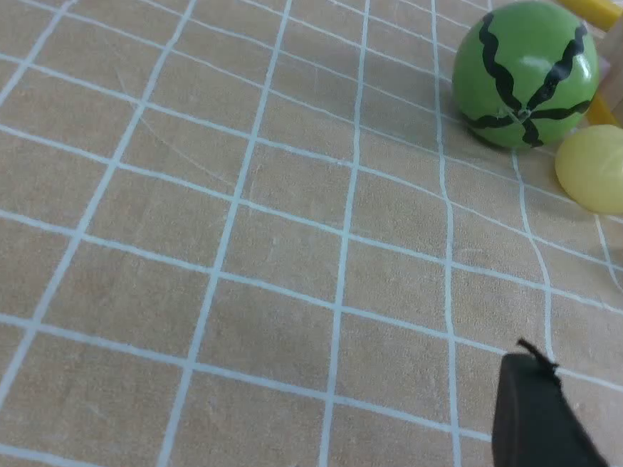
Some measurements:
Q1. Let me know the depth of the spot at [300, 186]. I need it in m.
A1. 0.285

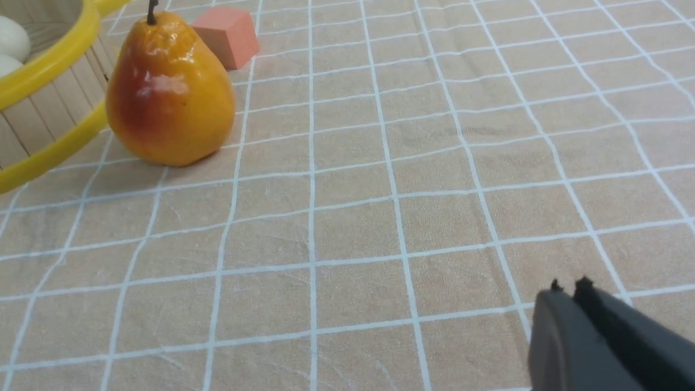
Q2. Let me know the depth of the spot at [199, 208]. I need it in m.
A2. 0.341

